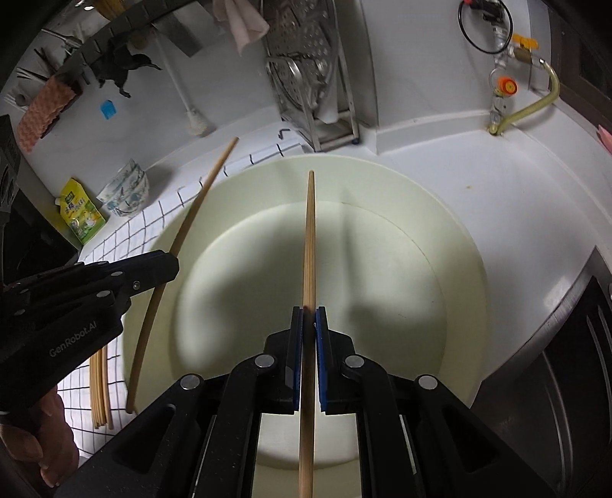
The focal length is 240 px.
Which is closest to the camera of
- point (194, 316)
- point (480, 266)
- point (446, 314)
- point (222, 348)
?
point (480, 266)

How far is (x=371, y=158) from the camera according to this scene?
1.069ft

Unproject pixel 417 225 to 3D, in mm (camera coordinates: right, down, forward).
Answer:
(96, -31, 189)

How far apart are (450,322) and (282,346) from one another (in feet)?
0.442

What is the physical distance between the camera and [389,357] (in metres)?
0.156

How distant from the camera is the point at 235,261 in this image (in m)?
0.238

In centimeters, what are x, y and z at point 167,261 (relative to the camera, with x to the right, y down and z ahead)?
(-8.8, 0.0, 13.0)

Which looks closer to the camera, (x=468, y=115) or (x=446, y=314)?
(x=446, y=314)

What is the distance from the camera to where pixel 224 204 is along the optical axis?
245 mm

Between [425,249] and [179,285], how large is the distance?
0.831ft

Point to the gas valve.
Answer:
[505, 86]

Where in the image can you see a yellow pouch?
(80,217)

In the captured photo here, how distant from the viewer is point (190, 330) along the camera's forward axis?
0.205 metres

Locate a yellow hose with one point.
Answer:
(536, 104)

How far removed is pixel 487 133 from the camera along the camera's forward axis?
31.9 centimetres

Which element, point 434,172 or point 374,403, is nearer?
point 374,403

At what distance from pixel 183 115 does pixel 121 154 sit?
18.3 centimetres

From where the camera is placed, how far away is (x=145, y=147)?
1.342ft

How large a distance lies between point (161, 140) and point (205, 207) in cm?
36.3

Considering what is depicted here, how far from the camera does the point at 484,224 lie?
22.1cm
